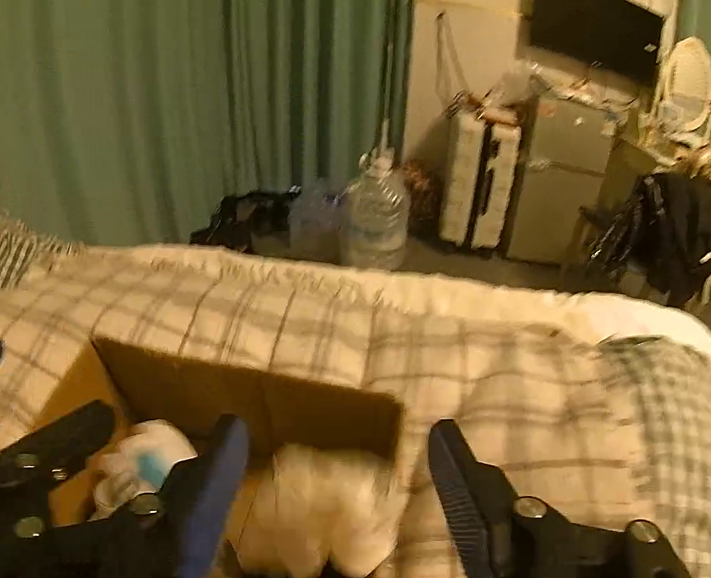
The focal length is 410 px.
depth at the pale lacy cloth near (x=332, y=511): 17.7 centimeters.
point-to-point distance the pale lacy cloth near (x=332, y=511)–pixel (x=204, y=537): 11.3 centimeters.
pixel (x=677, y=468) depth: 20.4 centimeters.
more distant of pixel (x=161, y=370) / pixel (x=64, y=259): Pixel (x=64, y=259).
